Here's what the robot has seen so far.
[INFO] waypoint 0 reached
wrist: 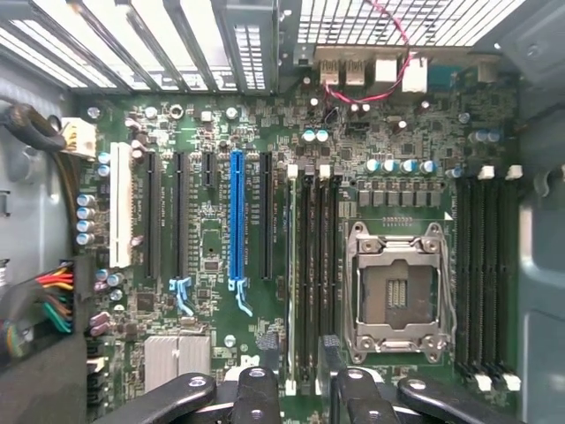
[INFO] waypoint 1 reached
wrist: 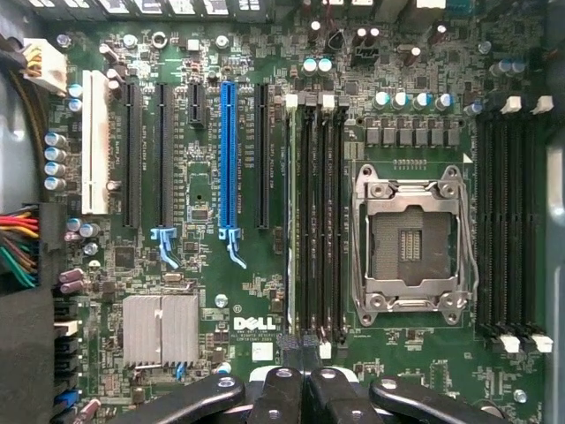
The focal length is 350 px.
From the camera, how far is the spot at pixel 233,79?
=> about 22.3 centimeters
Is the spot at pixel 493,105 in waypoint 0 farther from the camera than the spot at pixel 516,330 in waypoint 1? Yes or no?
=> yes
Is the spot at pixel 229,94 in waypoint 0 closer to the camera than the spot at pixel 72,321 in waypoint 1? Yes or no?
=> no
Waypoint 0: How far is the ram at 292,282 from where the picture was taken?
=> about 23.2 centimeters
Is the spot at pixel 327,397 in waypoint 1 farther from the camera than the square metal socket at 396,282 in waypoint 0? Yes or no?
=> no
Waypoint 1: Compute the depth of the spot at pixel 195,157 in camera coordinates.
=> about 22.2 centimeters
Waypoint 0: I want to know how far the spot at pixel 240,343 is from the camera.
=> about 25.3 centimeters
